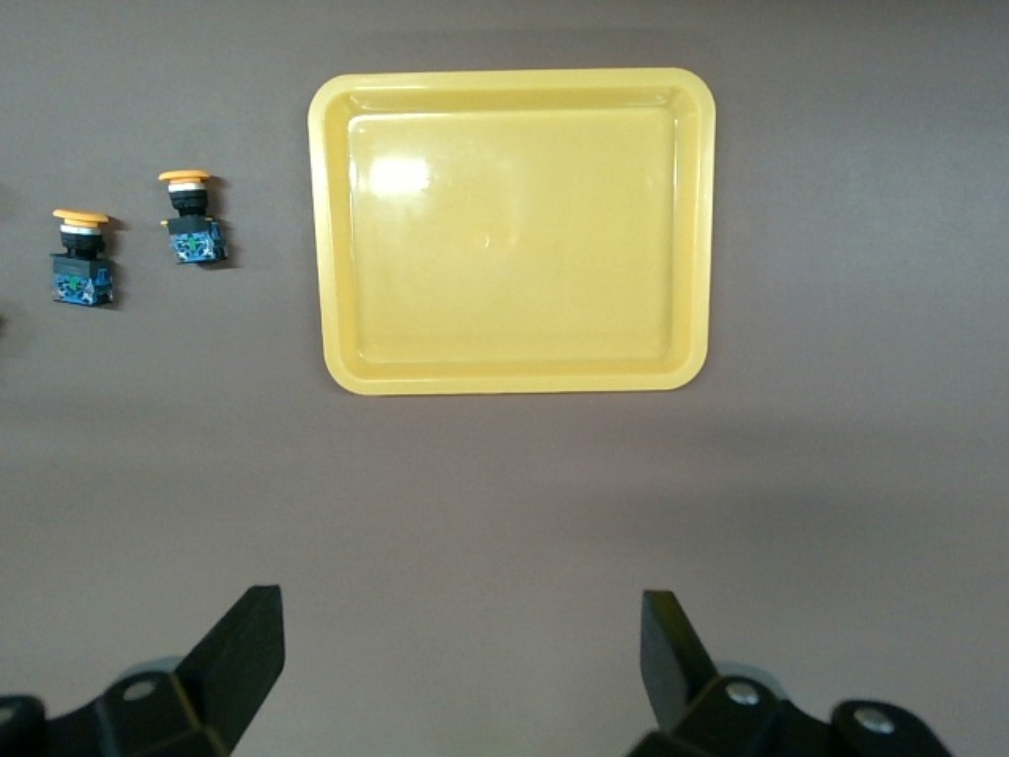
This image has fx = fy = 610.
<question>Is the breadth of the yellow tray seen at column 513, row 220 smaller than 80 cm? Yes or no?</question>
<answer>Yes.</answer>
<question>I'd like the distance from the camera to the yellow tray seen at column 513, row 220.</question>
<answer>21.3 in.</answer>
